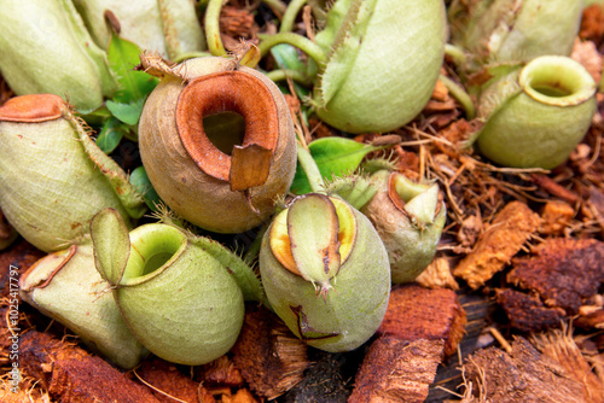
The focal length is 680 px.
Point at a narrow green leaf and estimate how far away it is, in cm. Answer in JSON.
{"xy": [332, 159], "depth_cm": 22.9}
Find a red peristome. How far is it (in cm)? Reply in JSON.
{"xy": [225, 100], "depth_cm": 19.3}
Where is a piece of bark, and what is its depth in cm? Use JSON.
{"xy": [498, 244], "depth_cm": 24.8}
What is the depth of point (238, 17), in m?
0.251
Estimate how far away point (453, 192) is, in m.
0.260
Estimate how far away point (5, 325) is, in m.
0.205
